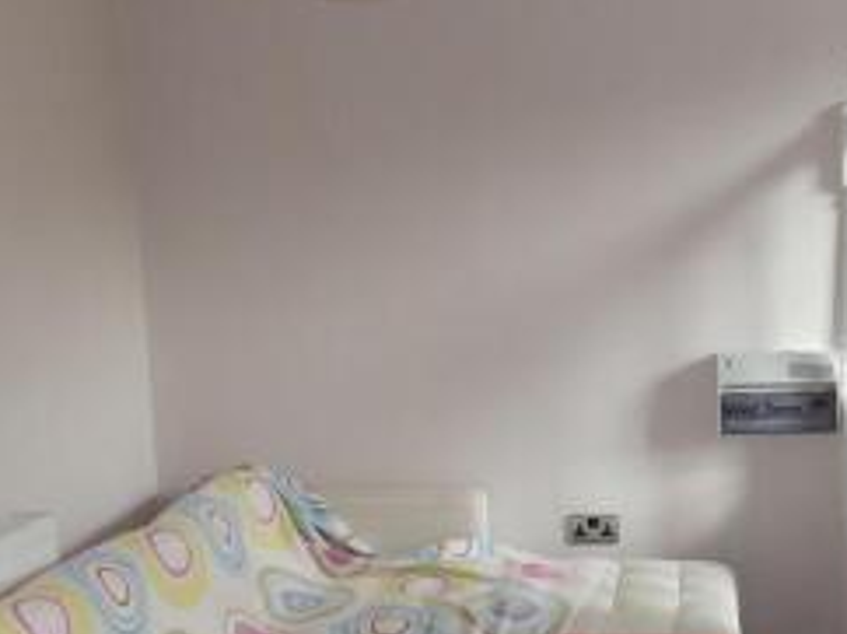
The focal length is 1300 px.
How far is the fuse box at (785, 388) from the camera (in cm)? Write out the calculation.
Endpoints: (717, 393), (838, 393)
True size ≈ 32.8 cm
Apparent size = 838 − 717 = 121 px
Depth = focal length × true size / apparent size = 1300 × 32.8 / 121 = 352.4 cm
